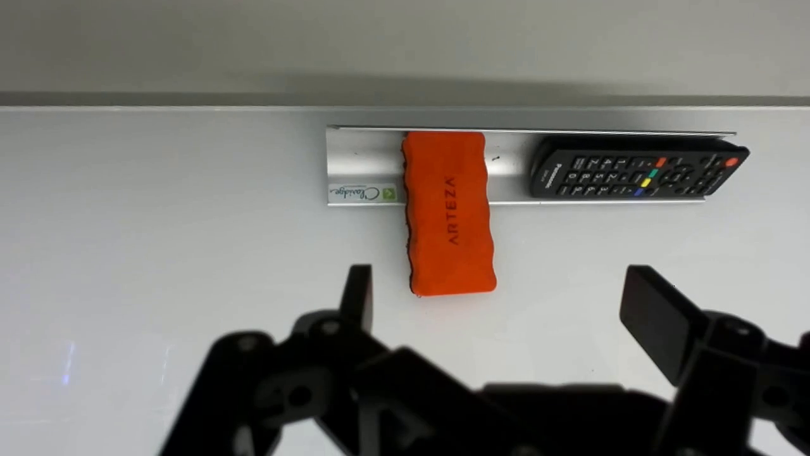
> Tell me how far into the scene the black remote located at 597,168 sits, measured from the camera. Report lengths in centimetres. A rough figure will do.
34 cm
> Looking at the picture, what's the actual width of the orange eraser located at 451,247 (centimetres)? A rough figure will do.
6 cm
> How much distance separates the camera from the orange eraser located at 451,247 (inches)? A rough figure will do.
12 in
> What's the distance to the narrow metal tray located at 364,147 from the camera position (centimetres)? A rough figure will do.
34 cm
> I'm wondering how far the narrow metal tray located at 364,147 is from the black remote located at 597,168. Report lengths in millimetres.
171 mm
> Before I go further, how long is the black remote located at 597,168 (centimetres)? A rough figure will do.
16 cm
